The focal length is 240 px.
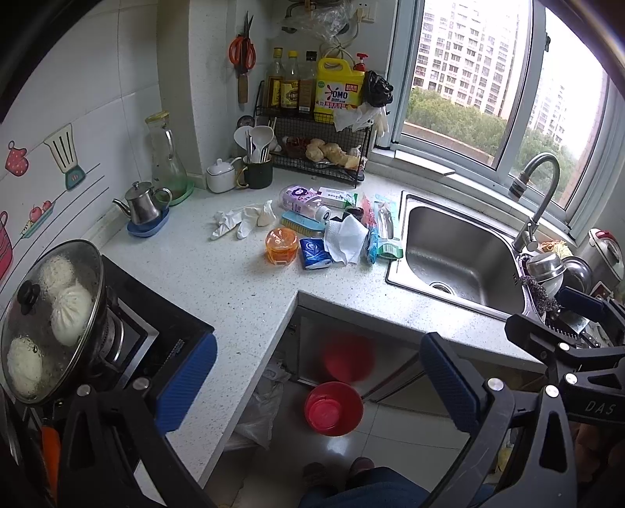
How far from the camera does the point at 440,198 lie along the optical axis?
754 millimetres

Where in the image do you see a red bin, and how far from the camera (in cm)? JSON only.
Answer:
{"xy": [334, 408], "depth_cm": 88.6}

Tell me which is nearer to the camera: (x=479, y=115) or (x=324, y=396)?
(x=479, y=115)

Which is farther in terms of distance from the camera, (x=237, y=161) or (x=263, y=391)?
(x=263, y=391)

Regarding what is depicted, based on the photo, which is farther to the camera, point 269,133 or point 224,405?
point 269,133

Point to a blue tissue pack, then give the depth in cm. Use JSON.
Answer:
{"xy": [315, 254], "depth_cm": 48.7}

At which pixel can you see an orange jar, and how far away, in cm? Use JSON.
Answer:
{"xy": [279, 246], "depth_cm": 45.0}

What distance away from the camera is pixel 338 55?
1.719ft

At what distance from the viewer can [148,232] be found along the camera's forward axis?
1.625 feet

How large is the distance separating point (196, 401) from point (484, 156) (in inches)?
44.54

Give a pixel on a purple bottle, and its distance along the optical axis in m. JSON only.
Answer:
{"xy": [301, 199], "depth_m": 0.563}

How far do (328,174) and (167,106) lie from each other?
1.829ft

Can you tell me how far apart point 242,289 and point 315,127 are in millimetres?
603

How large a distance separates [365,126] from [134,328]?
746 millimetres

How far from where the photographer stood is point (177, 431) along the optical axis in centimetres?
24.8

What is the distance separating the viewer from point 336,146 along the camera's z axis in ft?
2.281

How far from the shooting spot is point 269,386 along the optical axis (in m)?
0.838

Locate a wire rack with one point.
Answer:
(316, 156)

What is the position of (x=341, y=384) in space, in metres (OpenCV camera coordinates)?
(0.093, 0.464, 0.826)

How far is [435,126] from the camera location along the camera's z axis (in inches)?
28.19

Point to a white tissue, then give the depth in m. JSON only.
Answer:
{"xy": [346, 237], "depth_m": 0.494}

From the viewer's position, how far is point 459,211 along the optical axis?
706 mm

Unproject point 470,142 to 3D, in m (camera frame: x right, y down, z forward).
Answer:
(0.587, -0.460, 0.700)
